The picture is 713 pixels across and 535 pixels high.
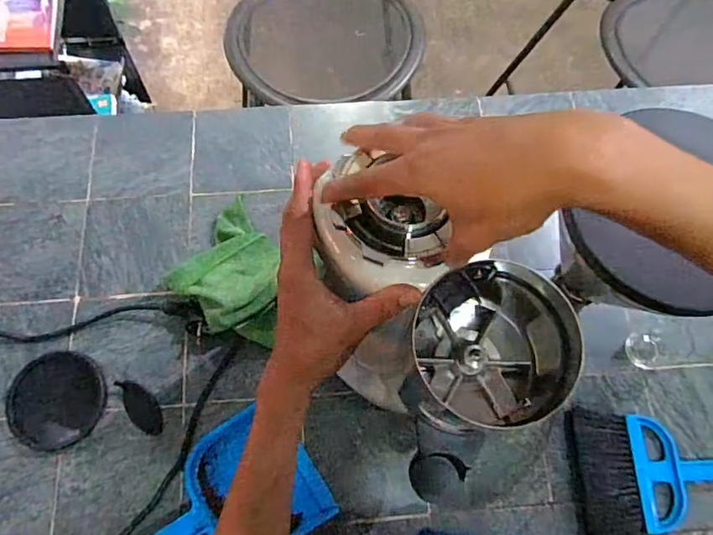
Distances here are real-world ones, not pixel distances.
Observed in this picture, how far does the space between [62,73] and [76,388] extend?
2.876ft

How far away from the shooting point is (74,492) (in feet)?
2.096

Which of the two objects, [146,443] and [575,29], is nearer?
[146,443]

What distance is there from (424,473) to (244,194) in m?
0.469

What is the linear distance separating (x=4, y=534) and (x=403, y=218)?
61.2 centimetres

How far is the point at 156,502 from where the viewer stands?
632 millimetres

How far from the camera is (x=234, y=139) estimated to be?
2.654 ft

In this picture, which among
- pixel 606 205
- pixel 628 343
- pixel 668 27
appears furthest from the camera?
pixel 668 27

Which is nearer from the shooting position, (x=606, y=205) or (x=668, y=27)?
(x=606, y=205)

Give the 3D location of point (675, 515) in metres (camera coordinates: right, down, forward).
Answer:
(0.382, 0.297, 0.626)

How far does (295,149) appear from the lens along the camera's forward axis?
0.810m

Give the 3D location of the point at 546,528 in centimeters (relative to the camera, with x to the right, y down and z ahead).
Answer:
(22.9, 31.5, 63.1)

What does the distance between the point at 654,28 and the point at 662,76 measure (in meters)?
0.129

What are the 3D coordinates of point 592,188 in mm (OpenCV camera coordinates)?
(118, -39, 260)

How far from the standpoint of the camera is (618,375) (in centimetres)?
68.9

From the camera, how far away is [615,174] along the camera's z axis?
0.253m

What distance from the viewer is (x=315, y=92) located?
196.7 centimetres

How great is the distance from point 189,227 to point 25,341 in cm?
25.9

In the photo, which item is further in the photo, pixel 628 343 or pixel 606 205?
pixel 628 343

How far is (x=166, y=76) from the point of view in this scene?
209.2 centimetres

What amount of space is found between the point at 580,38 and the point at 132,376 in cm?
209.9

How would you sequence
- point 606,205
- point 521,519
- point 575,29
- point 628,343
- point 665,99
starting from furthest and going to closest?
point 575,29, point 665,99, point 628,343, point 521,519, point 606,205

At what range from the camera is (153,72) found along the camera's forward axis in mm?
2086
